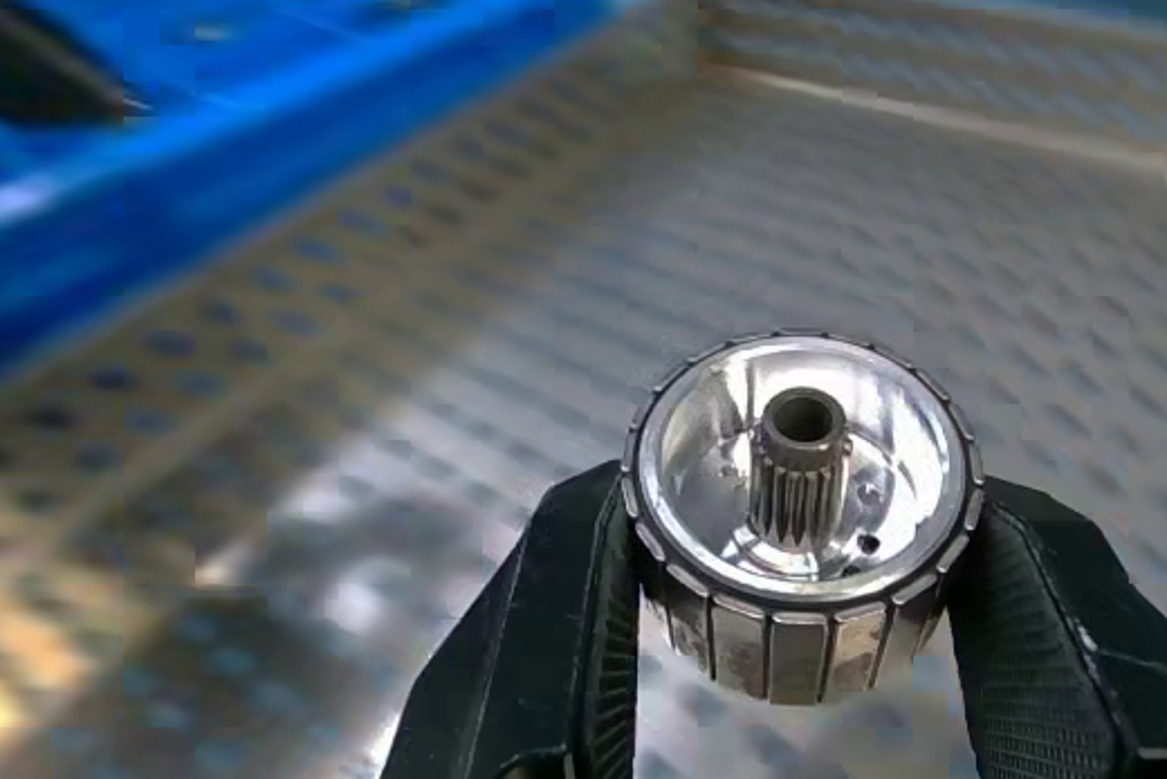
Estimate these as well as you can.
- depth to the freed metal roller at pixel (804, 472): 8.4 cm
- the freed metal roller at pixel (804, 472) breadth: 3.3 cm
